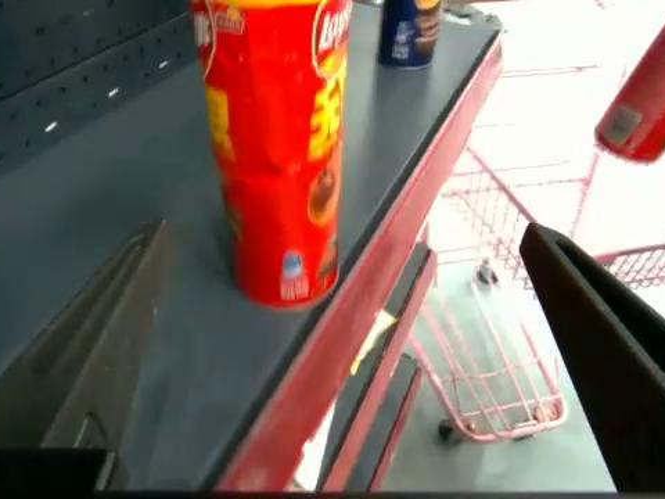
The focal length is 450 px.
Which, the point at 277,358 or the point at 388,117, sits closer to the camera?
the point at 277,358

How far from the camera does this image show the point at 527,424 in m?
1.153

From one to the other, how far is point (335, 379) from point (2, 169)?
32.3cm

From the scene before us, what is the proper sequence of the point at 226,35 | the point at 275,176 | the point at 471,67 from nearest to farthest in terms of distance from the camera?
the point at 226,35
the point at 275,176
the point at 471,67

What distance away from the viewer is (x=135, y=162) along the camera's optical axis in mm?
378

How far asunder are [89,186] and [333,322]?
23.2 cm

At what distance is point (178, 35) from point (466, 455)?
110.2cm

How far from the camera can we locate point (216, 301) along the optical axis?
271 millimetres

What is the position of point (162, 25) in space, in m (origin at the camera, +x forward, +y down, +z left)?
(0.481, -0.241, 0.183)

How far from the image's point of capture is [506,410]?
1.195m

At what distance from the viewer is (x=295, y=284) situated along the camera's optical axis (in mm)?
262

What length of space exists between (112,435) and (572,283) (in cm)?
10.3

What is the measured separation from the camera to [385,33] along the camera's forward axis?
0.509 m

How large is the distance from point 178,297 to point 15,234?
14.2 centimetres

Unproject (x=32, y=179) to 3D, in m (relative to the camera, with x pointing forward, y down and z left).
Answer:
(0.358, -0.057, 0.245)

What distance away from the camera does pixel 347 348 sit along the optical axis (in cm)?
27.8

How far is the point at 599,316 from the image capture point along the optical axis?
9.5 cm

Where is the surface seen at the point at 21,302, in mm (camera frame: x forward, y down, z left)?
(267, 33, 190)

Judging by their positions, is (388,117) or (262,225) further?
(388,117)

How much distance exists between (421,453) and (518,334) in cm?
47.6

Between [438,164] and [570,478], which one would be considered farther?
[570,478]

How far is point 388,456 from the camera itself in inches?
39.97

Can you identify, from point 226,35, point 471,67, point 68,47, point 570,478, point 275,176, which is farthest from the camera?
point 570,478
